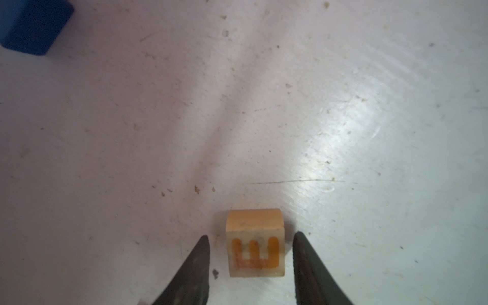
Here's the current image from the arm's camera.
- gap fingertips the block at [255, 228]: 1.8 centimetres
